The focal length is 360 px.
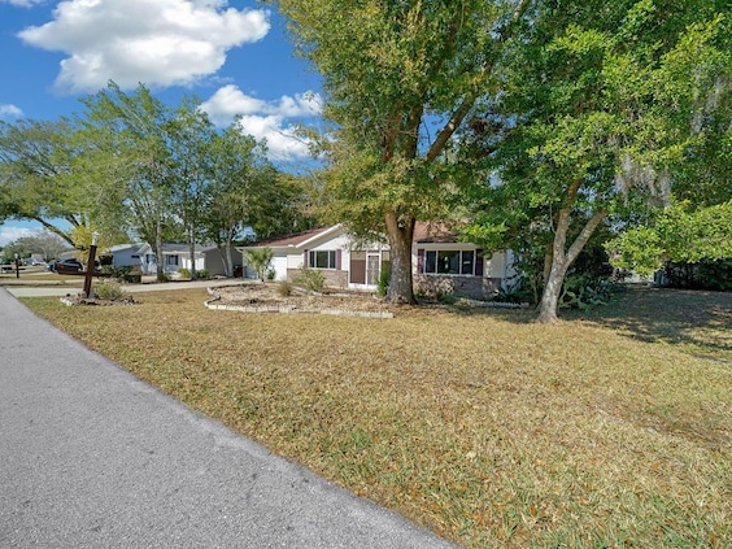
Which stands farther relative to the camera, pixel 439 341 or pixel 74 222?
pixel 74 222

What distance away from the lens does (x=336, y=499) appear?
8.37 feet

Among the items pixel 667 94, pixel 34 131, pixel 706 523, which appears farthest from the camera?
pixel 34 131

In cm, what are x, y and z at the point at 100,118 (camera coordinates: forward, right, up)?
(2484, -1820, 1070)

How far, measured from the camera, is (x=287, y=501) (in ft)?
8.22

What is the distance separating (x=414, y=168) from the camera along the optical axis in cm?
979

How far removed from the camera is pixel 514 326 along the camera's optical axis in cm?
921

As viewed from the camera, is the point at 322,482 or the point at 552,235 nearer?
the point at 322,482

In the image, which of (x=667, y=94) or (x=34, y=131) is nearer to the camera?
(x=667, y=94)

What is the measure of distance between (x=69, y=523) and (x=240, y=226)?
30.6 metres

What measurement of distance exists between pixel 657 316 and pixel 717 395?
766 cm

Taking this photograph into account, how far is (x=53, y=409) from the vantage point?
3.96 m

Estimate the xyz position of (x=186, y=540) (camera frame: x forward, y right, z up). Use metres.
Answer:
(2.13, -1.06, -1.58)

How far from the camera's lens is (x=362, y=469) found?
2894 mm

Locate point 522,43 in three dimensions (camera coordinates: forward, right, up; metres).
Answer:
(8.88, 3.90, 5.75)

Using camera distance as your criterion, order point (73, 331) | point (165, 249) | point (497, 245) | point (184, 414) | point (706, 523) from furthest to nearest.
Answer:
point (165, 249), point (497, 245), point (73, 331), point (184, 414), point (706, 523)

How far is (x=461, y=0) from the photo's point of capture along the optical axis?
8.65 m

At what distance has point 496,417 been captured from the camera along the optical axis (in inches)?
151

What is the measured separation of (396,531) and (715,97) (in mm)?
9275

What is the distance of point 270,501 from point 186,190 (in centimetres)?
2782

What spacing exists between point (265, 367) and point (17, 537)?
337cm

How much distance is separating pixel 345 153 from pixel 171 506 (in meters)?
8.92

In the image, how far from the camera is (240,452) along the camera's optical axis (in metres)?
3.14
